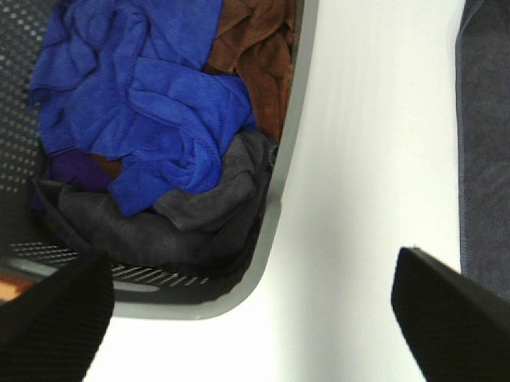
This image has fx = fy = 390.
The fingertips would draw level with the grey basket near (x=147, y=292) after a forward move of 5.0 in.
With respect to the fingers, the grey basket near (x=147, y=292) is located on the left.
